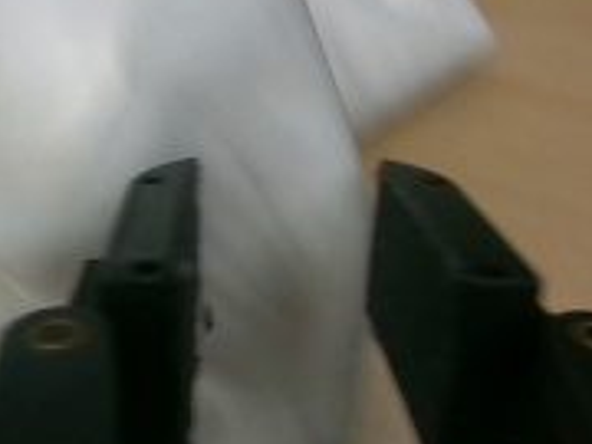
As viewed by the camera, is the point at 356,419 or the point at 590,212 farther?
the point at 590,212

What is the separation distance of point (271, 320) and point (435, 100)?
0.302 feet

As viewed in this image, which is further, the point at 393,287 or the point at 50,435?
the point at 393,287

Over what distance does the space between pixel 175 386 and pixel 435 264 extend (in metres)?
0.032

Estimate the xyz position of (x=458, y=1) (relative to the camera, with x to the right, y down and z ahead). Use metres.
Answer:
(0.050, -0.069, 0.228)

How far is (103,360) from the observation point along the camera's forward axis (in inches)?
2.58

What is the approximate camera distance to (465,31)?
224 mm

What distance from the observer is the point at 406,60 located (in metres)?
0.214

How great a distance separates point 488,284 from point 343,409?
83 millimetres

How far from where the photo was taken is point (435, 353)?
8.4cm

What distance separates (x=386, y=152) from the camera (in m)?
0.200

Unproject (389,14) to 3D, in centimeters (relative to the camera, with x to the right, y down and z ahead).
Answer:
(2.8, -6.3, 22.0)

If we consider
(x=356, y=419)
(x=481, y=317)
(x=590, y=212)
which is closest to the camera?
(x=481, y=317)

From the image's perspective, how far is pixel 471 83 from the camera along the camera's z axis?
22.0 cm

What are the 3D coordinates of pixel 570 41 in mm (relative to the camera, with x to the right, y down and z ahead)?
(87, -58, 237)

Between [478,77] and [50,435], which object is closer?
[50,435]

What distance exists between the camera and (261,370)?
150 millimetres

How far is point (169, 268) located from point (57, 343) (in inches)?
0.57

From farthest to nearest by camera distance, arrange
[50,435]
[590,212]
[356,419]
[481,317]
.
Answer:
[590,212]
[356,419]
[481,317]
[50,435]

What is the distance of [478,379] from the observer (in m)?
0.081

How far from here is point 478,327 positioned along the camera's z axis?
78mm
